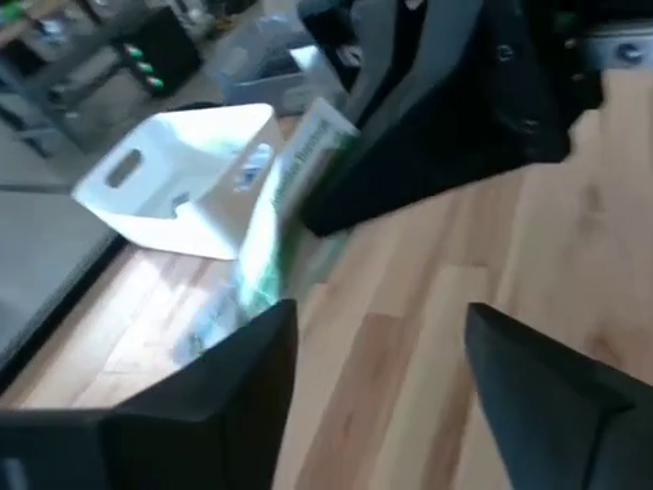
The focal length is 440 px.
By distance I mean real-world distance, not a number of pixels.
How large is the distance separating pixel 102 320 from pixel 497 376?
0.427 meters

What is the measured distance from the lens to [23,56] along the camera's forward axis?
3184mm

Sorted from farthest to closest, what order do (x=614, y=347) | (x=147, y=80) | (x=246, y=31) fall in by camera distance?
(x=147, y=80) → (x=246, y=31) → (x=614, y=347)

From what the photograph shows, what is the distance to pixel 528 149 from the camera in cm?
13.2

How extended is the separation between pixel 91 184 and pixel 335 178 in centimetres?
42.7

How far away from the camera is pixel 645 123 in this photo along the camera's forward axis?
13.24 inches

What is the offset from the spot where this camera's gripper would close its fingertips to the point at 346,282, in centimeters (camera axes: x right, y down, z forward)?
(0.0, 0.9, 23.7)

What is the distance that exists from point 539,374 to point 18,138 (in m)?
4.669

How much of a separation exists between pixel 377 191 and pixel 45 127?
4163mm

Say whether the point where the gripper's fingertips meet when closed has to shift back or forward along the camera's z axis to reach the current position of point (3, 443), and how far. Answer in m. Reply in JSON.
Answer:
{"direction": "back", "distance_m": 0.073}

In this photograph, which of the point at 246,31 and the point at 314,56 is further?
the point at 246,31

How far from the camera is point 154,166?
20.69 inches

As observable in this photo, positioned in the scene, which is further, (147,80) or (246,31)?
(147,80)

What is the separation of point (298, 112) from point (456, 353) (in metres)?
0.398

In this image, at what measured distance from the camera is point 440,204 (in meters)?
0.364

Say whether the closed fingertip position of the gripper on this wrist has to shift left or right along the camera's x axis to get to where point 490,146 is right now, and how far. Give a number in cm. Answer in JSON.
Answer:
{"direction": "right", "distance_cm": 3.4}

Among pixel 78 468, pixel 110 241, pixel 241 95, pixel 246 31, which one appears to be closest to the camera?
pixel 78 468

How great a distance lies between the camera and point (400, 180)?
0.419ft

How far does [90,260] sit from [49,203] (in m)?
2.872

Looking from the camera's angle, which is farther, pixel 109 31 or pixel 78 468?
pixel 109 31

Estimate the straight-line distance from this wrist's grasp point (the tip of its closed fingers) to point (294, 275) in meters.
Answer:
0.038

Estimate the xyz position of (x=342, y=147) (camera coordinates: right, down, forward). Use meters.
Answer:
(0.005, -0.028, 0.129)

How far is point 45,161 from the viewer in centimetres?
344.6

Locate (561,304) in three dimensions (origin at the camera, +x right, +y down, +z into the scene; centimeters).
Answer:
(14.6, 3.7, 26.5)

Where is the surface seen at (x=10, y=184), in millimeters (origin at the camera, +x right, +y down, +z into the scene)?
(-2337, -448, 3365)

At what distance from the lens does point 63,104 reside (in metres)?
3.517

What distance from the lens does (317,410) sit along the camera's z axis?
0.924 ft
